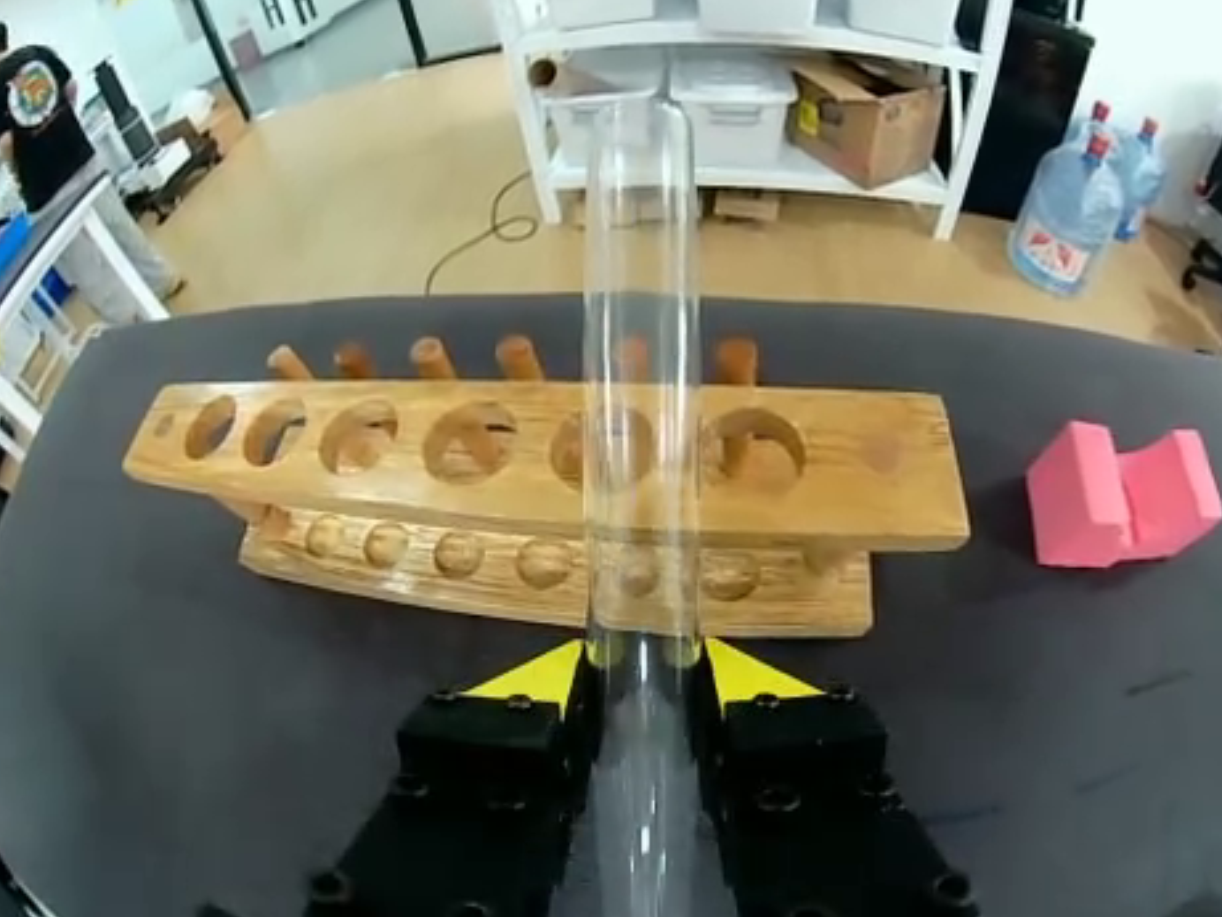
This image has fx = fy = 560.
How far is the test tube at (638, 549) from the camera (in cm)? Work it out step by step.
Actual size ≈ 2.0 cm
Edges: (587, 549), (698, 549)
Size in pixels = 698 - 587 = 111 px
Distance from the camera = focal length · actual size / size in pixels = 560 · 2.0 / 111 = 10.1 cm
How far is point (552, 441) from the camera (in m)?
0.115
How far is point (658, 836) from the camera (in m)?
0.085
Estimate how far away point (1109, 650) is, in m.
0.154
